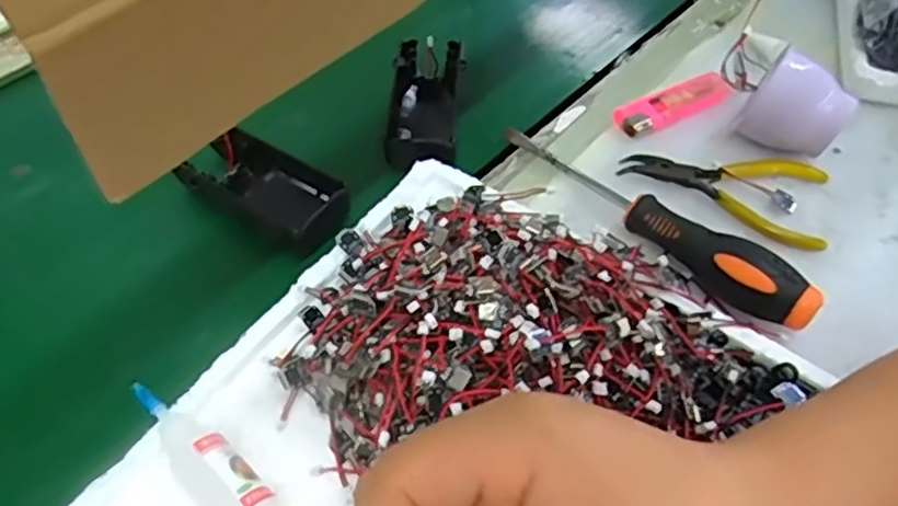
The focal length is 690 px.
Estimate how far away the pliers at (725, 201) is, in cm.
40.2
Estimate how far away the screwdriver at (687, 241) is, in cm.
37.5
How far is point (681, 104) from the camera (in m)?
0.425
